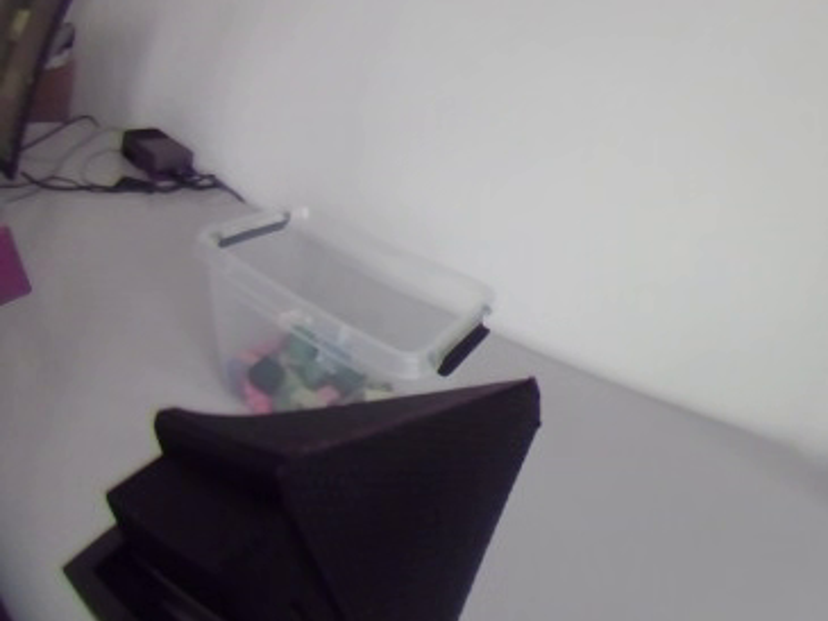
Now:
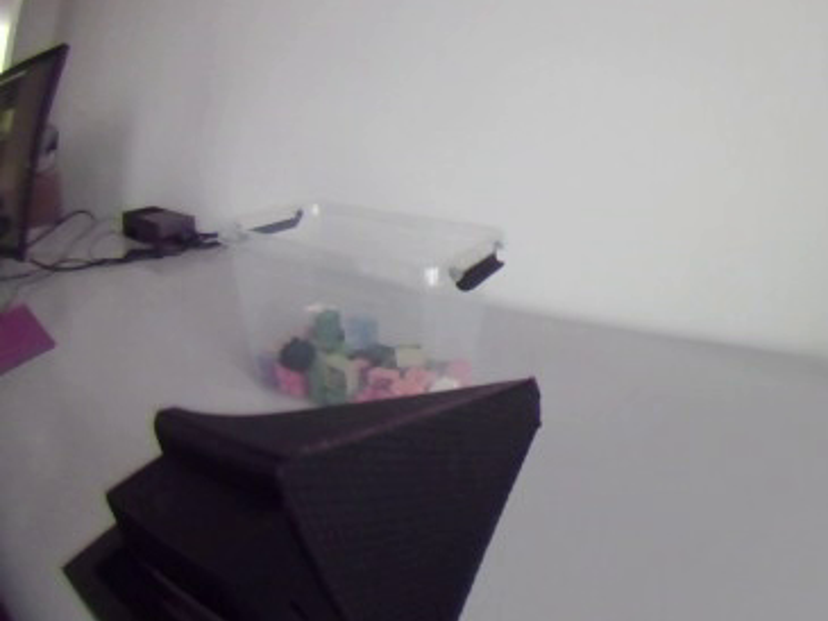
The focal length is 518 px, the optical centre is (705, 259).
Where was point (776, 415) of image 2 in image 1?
[738, 513]
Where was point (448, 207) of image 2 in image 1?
[446, 215]
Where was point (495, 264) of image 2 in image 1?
[480, 334]
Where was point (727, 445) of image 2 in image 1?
[683, 543]
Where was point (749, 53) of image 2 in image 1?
[793, 124]
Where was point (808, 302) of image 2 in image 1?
[794, 388]
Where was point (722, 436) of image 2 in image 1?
[680, 531]
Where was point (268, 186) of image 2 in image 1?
[269, 144]
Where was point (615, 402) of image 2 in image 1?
[581, 474]
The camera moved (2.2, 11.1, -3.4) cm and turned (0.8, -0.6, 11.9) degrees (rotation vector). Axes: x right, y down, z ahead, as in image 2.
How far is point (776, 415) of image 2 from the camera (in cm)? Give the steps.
In image 1: (738, 513)
Lens distortion: too large to triangulate
Depth: about 59.9 cm
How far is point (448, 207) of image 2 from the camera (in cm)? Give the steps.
In image 1: (446, 215)
Lens distortion: too large to triangulate
Depth: about 77.6 cm
